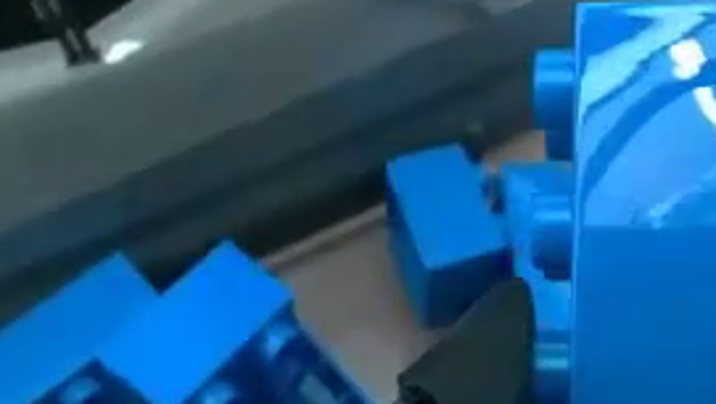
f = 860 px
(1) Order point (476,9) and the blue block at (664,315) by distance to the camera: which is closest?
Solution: The blue block at (664,315)
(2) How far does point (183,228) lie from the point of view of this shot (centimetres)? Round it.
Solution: 21 centimetres
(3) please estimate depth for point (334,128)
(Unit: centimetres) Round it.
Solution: 21 centimetres
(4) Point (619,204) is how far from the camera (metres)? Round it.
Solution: 0.08 metres
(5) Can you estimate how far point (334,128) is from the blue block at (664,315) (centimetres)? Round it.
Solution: 14 centimetres
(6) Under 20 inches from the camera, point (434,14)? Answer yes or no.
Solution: Yes
